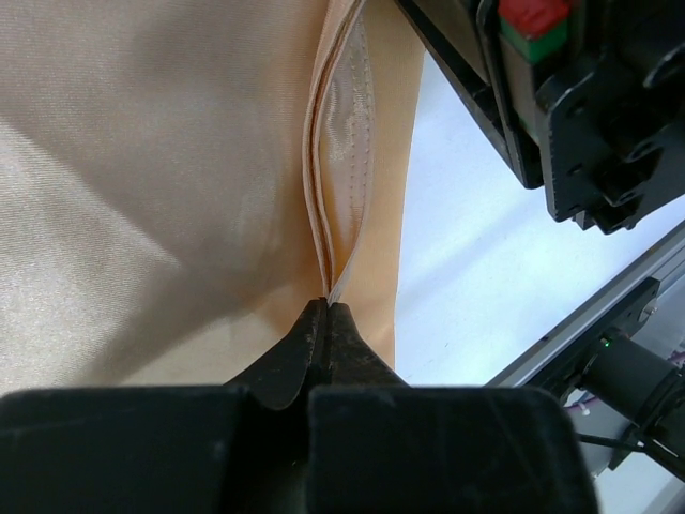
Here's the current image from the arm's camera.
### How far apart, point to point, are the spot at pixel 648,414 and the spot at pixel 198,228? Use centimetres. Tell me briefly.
Looks like 38 cm.

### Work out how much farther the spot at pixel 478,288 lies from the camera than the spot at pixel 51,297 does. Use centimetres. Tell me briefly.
Approximately 13 cm.

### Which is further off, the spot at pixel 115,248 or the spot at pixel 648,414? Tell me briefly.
That would be the spot at pixel 648,414.

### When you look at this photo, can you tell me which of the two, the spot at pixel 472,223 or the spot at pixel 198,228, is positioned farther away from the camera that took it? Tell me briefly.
The spot at pixel 472,223, by depth.

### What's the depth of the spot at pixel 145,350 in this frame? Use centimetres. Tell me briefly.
It's 14 cm away.

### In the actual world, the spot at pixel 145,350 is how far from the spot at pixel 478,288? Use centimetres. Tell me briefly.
Best guess: 18 cm.

